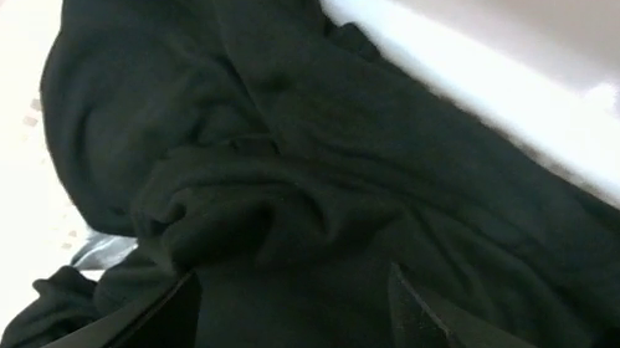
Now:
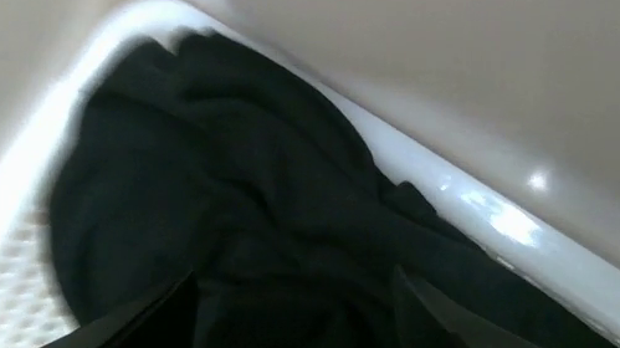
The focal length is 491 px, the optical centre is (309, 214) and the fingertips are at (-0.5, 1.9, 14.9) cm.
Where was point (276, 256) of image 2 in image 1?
[247, 121]
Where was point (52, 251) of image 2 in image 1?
[50, 145]
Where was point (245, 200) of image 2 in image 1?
[218, 70]
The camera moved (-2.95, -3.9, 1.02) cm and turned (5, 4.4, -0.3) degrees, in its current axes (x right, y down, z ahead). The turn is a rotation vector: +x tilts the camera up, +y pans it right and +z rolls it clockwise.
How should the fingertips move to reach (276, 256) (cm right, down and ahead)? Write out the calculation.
In image 1: (247, 121)
Lens distortion: small
Corrected for the turn = (247, 121) rotated by (-5, -4.4, 0.3) degrees = (210, 163)
Parallax in y = 163 - 256 = -93 px
Pixels from centre = 163 - 214 = -51 px
Depth = (focal length * move down - pixels from centre * move ahead) / parallax = (491 * (-3.9) - (-51) * 1.02) / (-93) = (-1914.9 - (-52.02)) / (-93) = -1862.88 / (-93) = 20.0 cm
Right of the camera = (x - centre x) * depth / focal length = (276 - 309) * 20.0 / 491 = -1.3 cm
Down from the camera = (y - centre y) * depth / focal length = (256 - 214) * 20.0 / 491 = 1.7 cm
Offset = (right, down, depth) - fingertips = (-1.3, 1.7, 20.0) - (-0.5, 1.9, 14.9) = (-0.8, -0.2, 5.1) cm
Is that point where the fingertips would close? no
